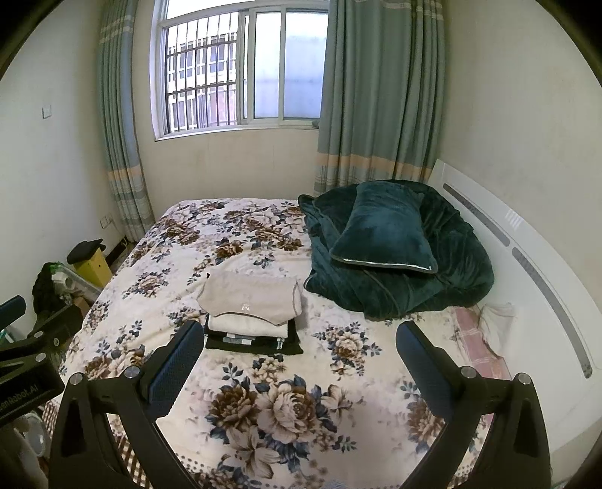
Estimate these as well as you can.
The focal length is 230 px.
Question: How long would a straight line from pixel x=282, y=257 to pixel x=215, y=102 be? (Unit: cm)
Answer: 153.0 centimeters or so.

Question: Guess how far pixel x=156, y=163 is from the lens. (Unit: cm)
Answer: Roughly 168.4 centimeters.

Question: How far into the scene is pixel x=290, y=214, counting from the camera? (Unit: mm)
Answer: I'd say 1438 millimeters.

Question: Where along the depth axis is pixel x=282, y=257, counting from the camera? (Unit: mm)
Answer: Roughly 1112 millimeters.

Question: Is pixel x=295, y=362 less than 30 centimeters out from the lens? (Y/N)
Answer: N

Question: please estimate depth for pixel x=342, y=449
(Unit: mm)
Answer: 474 millimeters or so.

